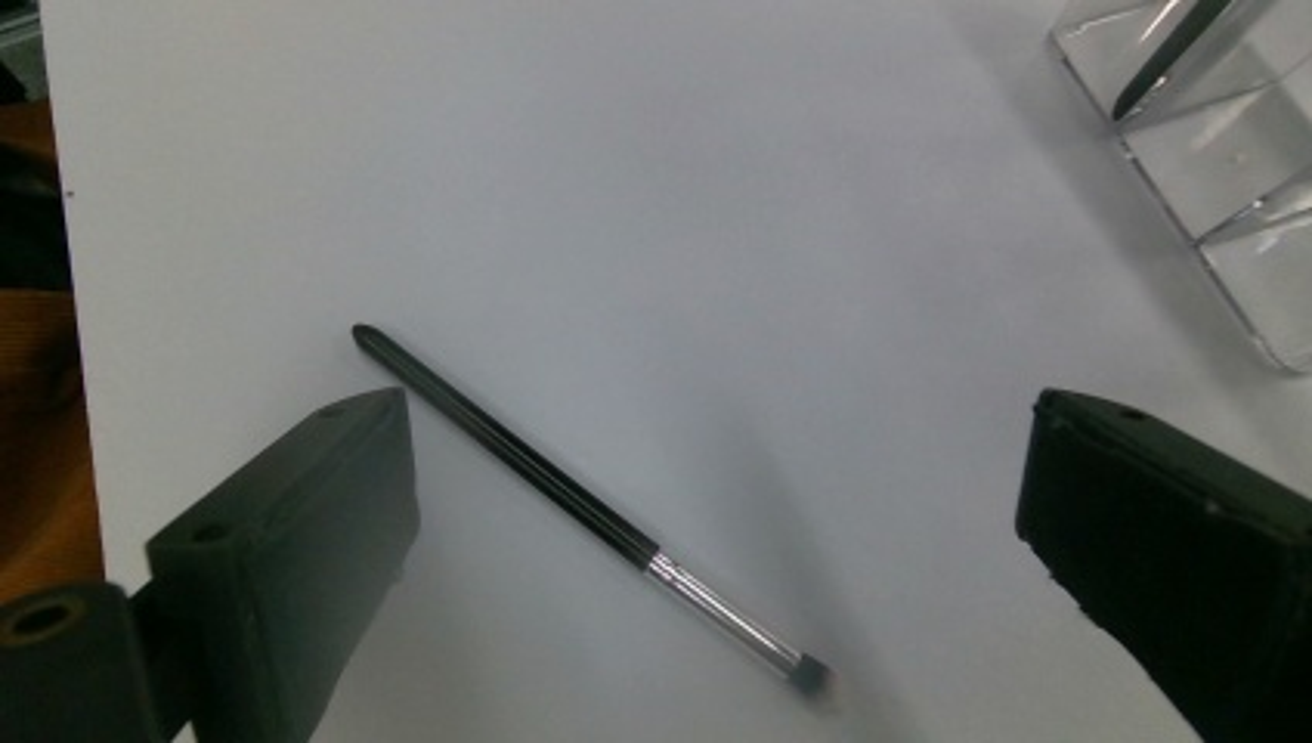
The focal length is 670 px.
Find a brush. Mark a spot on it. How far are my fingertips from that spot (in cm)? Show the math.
Where the fingertips would meet: pixel (708, 409), depth ≈ 11.2 cm
Brush: pixel (527, 462), depth ≈ 17.0 cm
Forward = object depth - fingertip depth = 17.0 - 11.2 = 5.8 cm
Right of the fingertips ≈ -4.1 cm
Down from the fingertips ≈ 1.7 cm
Total distance = √(forward² + right² + down²) = √(5.8² + (-4.1)² + 1.7²) = 7.3 cm
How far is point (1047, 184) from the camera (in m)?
0.198
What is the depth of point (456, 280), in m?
0.192
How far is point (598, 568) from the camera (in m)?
0.166
